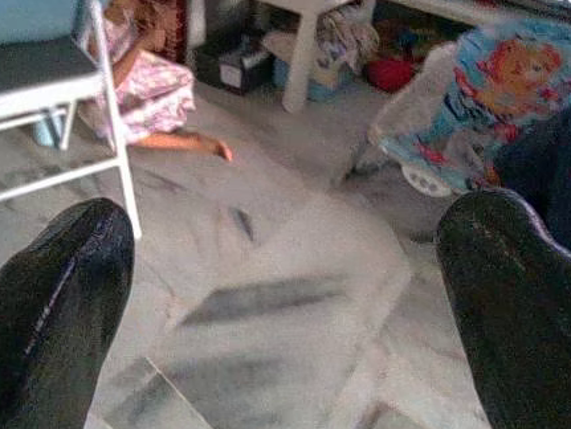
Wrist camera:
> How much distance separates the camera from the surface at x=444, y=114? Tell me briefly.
Its depth is about 54.9 inches.
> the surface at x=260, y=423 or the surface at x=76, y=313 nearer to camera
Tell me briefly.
That's the surface at x=76, y=313.
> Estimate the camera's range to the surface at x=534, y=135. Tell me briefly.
About 42.2 inches from the camera.
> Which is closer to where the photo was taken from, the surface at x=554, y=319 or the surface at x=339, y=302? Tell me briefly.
The surface at x=554, y=319 is in front.
